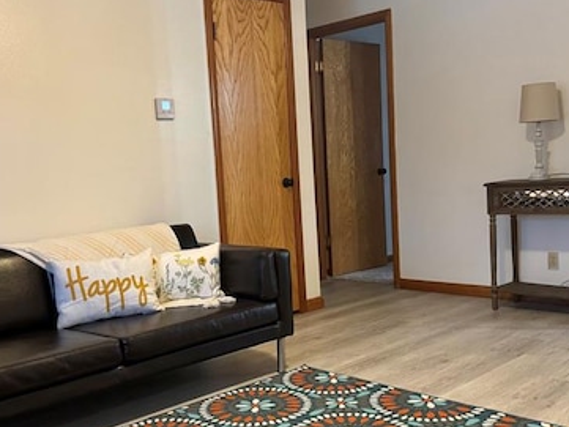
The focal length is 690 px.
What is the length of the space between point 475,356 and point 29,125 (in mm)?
2509

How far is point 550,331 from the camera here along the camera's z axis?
156 inches

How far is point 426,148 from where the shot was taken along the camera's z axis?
17.2 ft

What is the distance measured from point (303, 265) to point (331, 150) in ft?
5.31

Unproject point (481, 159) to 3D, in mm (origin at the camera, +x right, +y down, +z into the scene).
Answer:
(1370, -370, 4931)

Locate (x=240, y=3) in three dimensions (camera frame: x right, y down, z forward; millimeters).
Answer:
(-279, -1301, 4327)

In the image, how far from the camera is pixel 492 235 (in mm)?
4537

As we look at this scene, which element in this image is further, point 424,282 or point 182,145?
point 424,282

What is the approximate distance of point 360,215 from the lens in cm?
632

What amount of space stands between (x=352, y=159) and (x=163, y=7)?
2.73 metres

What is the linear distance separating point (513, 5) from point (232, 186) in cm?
222

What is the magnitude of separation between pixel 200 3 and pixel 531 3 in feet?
7.04

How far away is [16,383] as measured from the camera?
2.36 metres

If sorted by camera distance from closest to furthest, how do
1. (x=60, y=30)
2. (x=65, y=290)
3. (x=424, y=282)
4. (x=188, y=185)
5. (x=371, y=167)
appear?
(x=65, y=290) → (x=60, y=30) → (x=188, y=185) → (x=424, y=282) → (x=371, y=167)

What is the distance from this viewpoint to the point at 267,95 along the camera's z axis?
14.8ft

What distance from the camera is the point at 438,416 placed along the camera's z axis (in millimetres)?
2710

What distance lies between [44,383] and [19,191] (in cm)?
117

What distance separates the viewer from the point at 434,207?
5.24 metres

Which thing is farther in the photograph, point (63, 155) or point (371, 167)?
point (371, 167)

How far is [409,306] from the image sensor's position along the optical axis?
4.80 meters

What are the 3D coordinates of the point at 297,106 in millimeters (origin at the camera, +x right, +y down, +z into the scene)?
(80, -719, 4682)

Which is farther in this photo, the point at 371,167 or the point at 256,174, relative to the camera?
the point at 371,167

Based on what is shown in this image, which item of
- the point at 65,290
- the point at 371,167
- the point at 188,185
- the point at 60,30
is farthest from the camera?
the point at 371,167
